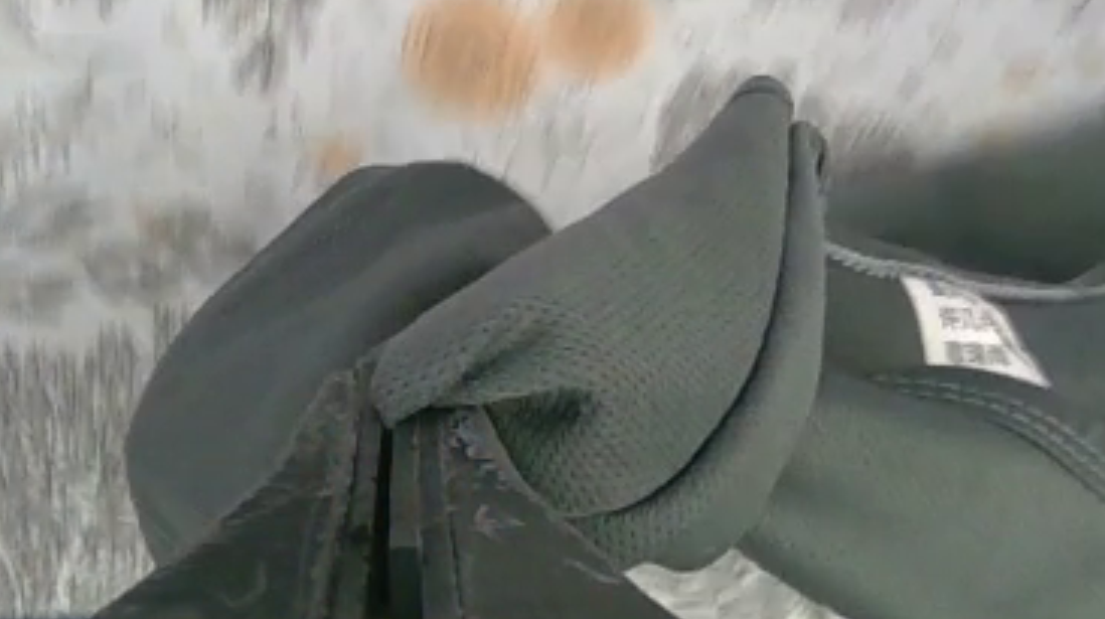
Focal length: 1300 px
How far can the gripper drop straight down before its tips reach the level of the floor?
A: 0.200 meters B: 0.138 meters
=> A
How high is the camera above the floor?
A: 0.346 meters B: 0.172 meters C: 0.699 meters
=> A
